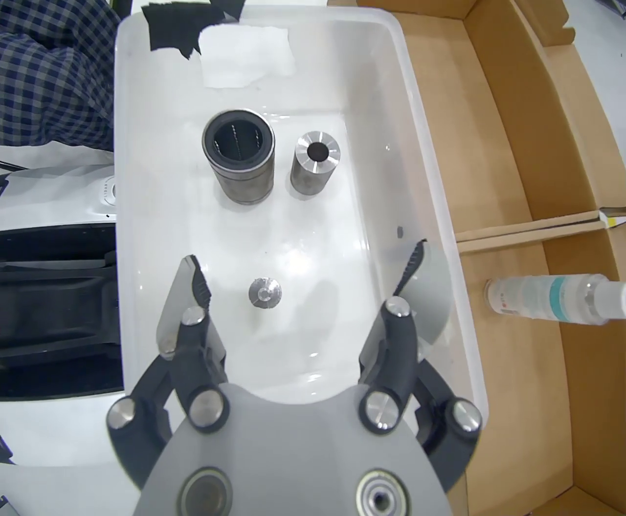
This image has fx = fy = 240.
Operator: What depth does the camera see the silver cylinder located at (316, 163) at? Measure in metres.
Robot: Around 0.190 m
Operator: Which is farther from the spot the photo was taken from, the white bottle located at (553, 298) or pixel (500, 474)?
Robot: Pixel (500, 474)
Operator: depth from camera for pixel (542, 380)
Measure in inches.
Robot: Around 9.5 in
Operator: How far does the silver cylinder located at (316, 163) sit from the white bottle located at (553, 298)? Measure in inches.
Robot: Around 8.9 in
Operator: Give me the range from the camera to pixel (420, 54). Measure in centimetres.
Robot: Around 28.2 cm
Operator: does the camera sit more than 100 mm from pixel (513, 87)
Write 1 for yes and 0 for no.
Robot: 1
